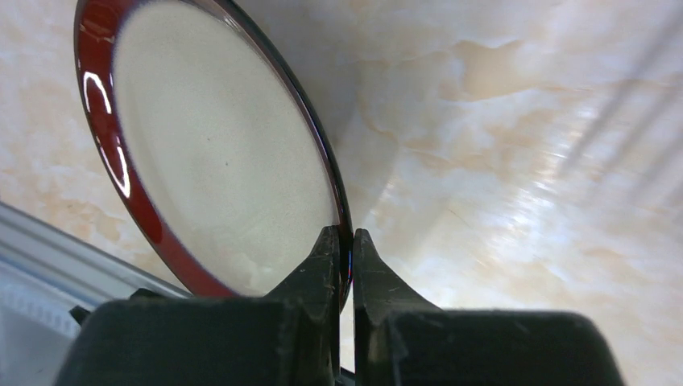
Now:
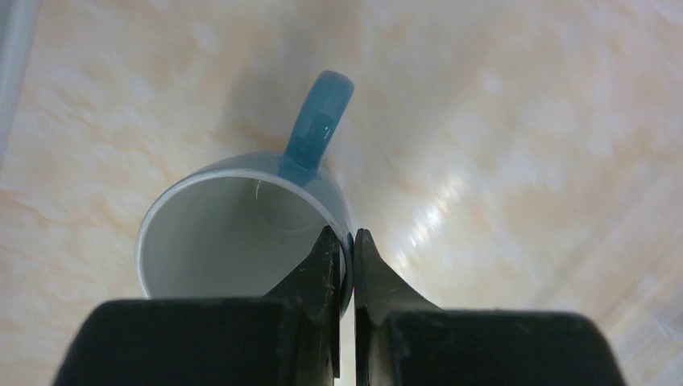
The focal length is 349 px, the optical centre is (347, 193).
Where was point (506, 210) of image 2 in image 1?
out of view
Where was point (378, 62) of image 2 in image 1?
out of view
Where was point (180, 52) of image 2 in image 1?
out of view
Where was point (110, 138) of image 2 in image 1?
out of view
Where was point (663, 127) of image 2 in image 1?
out of view
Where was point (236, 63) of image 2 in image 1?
out of view
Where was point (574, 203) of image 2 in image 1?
out of view
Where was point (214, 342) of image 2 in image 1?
on the gripper
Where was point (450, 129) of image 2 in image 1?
out of view
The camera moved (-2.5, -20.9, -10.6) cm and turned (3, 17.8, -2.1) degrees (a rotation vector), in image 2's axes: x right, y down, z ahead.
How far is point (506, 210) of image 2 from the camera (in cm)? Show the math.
Same point in image 1: out of view, so can't triangulate
Depth: about 24.4 cm
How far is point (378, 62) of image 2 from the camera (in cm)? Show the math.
Same point in image 1: out of view, so can't triangulate
Depth: about 20.8 cm
